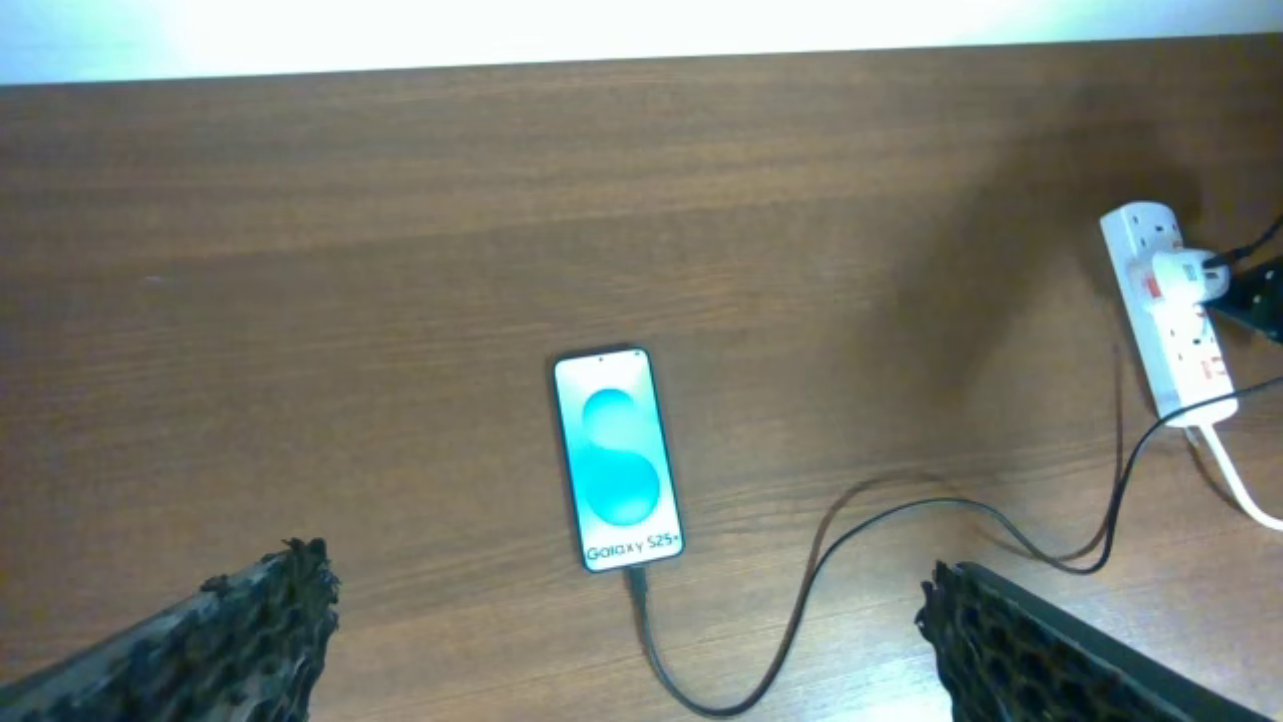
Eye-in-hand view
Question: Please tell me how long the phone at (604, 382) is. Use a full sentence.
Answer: Measured end to end, the phone at (604, 382) is approximately 16 centimetres.

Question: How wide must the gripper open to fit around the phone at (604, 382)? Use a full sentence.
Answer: The physical width of the phone at (604, 382) comes out to 8 centimetres.

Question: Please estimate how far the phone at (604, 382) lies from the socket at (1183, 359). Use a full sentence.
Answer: The straight-line distance between the phone at (604, 382) and the socket at (1183, 359) is 52 centimetres.

